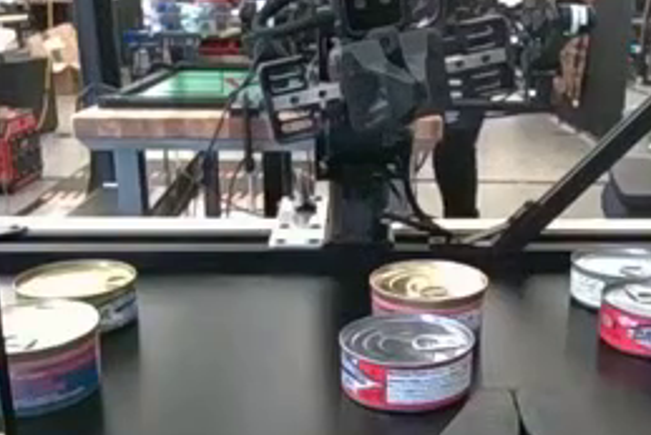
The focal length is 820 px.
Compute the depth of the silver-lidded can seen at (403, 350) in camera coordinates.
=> About 21.0 inches
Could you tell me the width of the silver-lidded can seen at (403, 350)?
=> About 3.2 inches
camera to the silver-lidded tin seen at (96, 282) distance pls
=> About 23.9 inches
